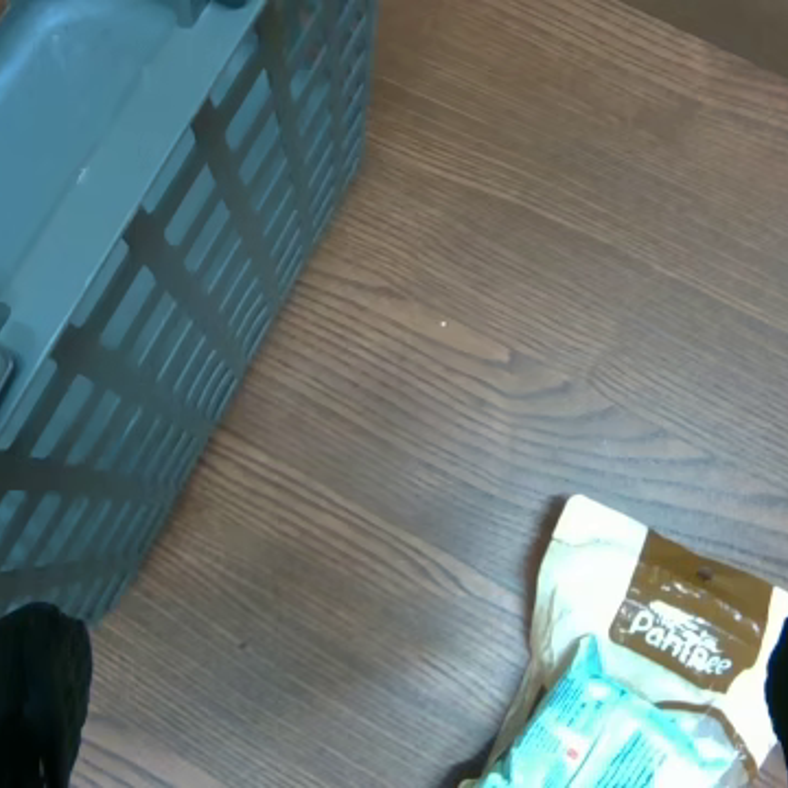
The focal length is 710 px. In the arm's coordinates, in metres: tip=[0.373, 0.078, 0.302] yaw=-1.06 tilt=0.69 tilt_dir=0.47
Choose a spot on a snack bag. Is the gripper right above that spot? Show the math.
Snack bag: pixel (640, 712)
Where the gripper would land: (398, 582)
Gap right in the image ≈ 0.111 m
Gap up in the image ≈ -0.056 m
Image right, in the arm's axes = (cos(yaw), sin(yaw)) = (cos(-1.06), sin(-1.06)) = (0.489, -0.872)
Image up, in the arm's axes = (-sin(yaw), cos(yaw)) = (0.872, 0.489)
Move = gap right · image right + gap up · image up = 0.111 · (0.489, -0.872) + (-0.056) · (0.872, 0.489) = (0.005, -0.124) m
Goal = tip + move = (0.373, 0.078) + (0.005, -0.124) = (0.378, -0.046) m
Distance to move = √(0.005² + (-0.124)²) = 0.124 m
Lined up (within 0.02 m)? 0.124 ≥ 0.02, so no
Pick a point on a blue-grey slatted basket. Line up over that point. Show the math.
Blue-grey slatted basket: pixel (36, 176)
Where the gripper would land: (398, 582)
Gap right in the image ≈ -0.218 m
Gap up in the image ≈ 0.232 m
Image right, in the arm's axes = (cos(yaw), sin(yaw)) = (cos(-1.06), sin(-1.06)) = (0.489, -0.872)
Image up, in the arm's axes = (-sin(yaw), cos(yaw)) = (0.872, 0.489)
Move = gap right · image right + gap up · image up = -0.218 · (0.489, -0.872) + 0.232 · (0.872, 0.489) = (0.096, 0.304) m
Goal = tip + move = (0.373, 0.078) + (0.096, 0.304) = (0.469, 0.382) m
Distance to move = √(0.096² + 0.304²) = 0.319 m
Lined up before moving (within 0.02 m)? 0.319 ≥ 0.02, so no
